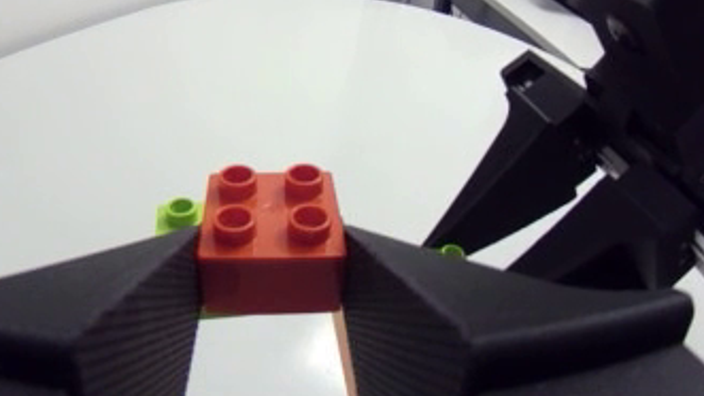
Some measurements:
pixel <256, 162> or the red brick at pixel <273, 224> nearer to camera red brick at pixel <273, 224>
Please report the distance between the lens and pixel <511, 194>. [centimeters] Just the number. 18.5
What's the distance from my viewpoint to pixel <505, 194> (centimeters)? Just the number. 18.4
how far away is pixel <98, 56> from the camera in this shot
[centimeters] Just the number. 52.0
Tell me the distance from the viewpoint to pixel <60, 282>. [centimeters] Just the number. 5.7
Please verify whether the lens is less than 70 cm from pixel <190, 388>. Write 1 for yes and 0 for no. 1
